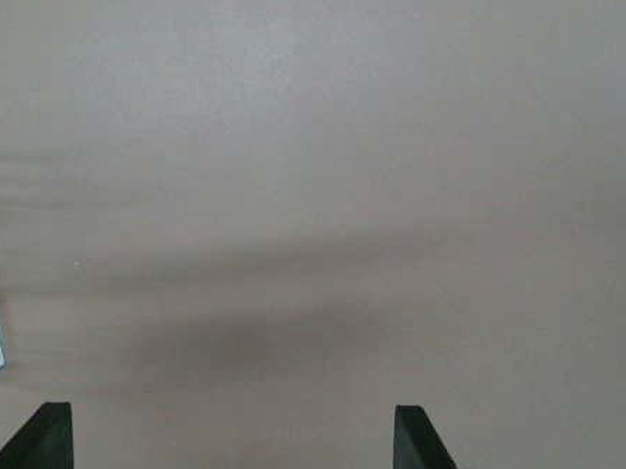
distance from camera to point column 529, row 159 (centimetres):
53.5
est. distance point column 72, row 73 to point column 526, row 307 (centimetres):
49.2
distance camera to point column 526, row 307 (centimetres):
56.1
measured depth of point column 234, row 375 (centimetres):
54.6
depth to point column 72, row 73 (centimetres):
48.2
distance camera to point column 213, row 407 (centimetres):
55.0
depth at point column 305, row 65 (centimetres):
50.0
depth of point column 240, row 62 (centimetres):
49.4
